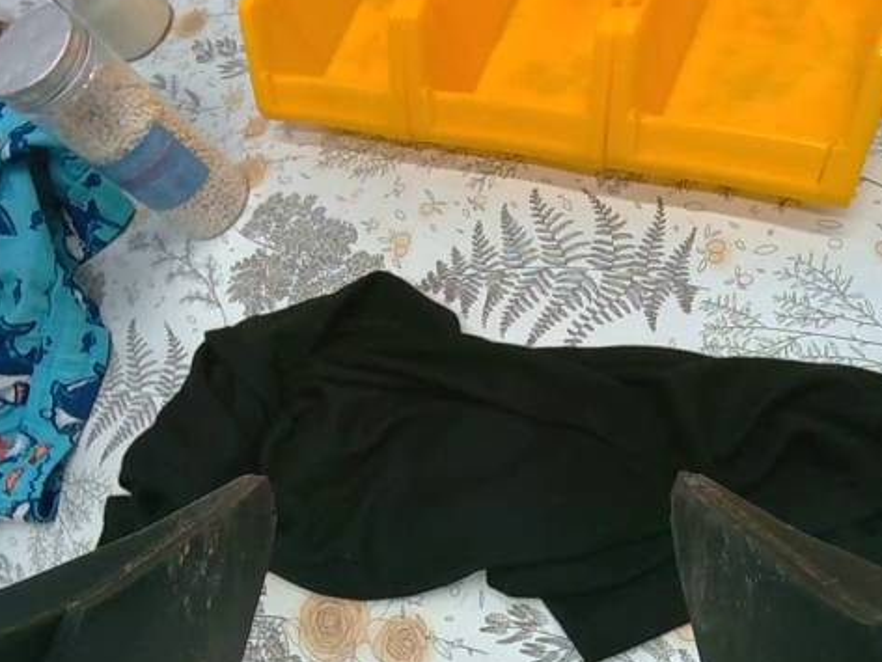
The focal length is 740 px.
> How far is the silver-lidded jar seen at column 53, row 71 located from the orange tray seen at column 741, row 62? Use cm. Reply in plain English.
Taking depth into account, the silver-lidded jar seen at column 53, row 71 and the orange tray seen at column 741, row 62 are 36.1 cm apart.
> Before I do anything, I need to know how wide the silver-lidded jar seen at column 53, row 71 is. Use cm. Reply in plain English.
Side to side, the width of the silver-lidded jar seen at column 53, row 71 is about 5.5 cm.
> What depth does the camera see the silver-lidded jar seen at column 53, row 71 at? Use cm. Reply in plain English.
The estimated depth of the silver-lidded jar seen at column 53, row 71 from the camera is 36.3 cm.
